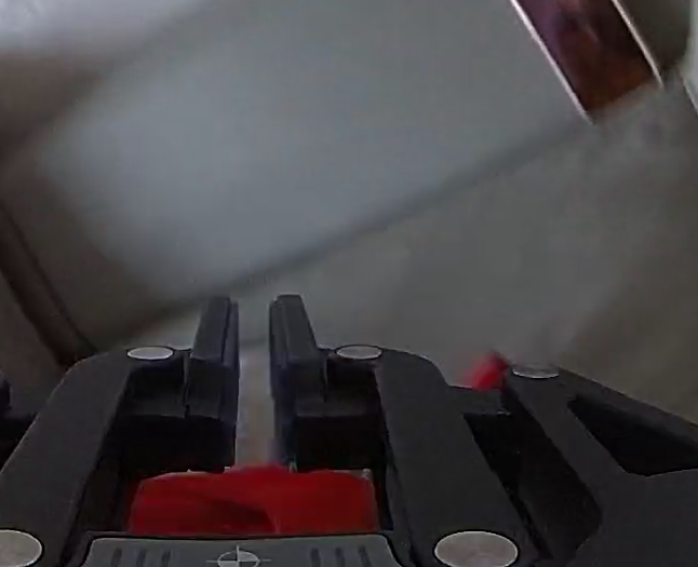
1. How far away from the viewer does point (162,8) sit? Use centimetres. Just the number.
89.6
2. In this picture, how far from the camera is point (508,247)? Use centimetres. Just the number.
67.8
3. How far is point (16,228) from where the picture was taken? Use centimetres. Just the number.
106.0
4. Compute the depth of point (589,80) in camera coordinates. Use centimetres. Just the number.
66.9
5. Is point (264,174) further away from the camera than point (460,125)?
Yep
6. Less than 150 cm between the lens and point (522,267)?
Yep
